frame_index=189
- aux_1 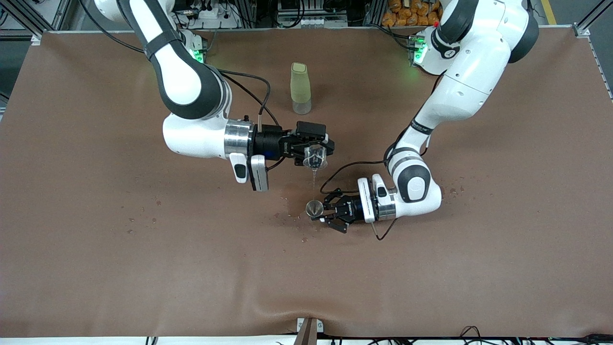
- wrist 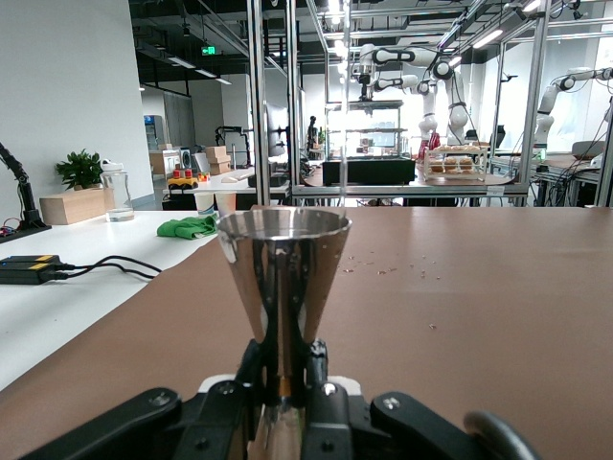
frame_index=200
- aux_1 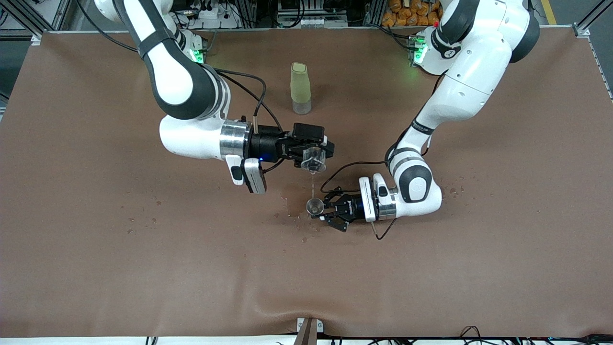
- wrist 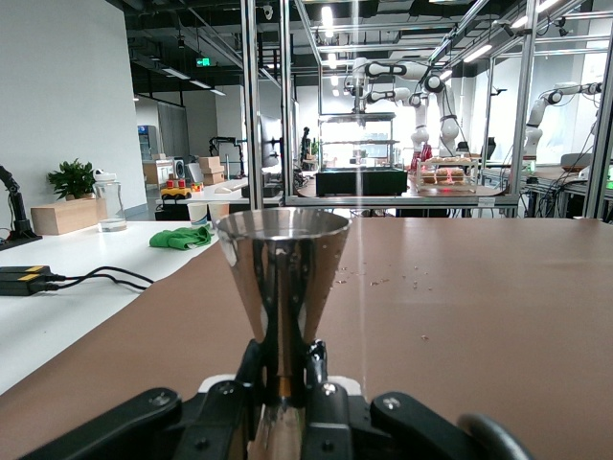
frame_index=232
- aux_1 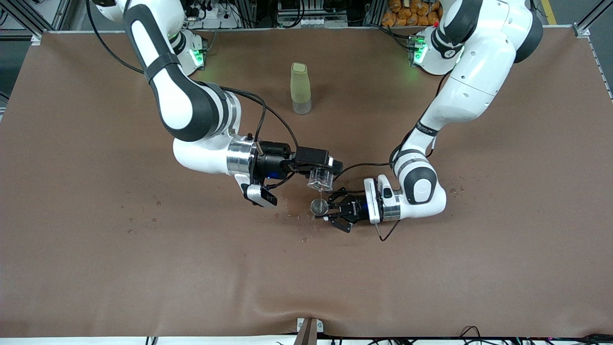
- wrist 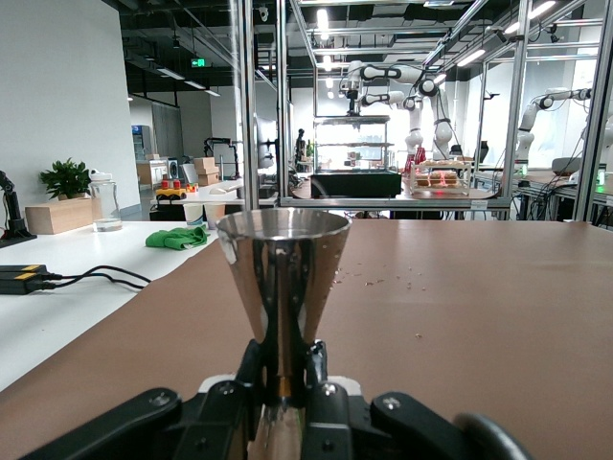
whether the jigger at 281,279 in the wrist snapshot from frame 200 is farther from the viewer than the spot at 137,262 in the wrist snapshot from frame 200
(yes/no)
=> No.
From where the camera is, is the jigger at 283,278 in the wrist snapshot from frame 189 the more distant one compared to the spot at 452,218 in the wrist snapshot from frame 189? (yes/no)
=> No.
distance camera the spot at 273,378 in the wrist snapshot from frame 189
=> Estimated at 14.0 cm.
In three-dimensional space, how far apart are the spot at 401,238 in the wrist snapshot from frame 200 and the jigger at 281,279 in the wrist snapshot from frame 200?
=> Close to 95.0 cm.
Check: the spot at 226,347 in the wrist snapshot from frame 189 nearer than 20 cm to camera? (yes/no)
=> No.
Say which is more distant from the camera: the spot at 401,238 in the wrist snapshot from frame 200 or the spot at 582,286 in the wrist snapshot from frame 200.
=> Probably the spot at 401,238 in the wrist snapshot from frame 200.
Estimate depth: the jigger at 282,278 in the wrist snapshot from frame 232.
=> Looks like 12.0 cm.
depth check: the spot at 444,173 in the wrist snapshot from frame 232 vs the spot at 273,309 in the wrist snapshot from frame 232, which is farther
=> The spot at 444,173 in the wrist snapshot from frame 232 is further away.
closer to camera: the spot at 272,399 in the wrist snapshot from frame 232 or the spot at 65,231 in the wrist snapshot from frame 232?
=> The spot at 272,399 in the wrist snapshot from frame 232 is nearer the lens.
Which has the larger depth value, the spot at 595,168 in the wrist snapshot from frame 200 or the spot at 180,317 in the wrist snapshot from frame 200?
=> Looks like the spot at 595,168 in the wrist snapshot from frame 200.
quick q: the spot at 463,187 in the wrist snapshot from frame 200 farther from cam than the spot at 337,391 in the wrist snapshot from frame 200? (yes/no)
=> Yes.
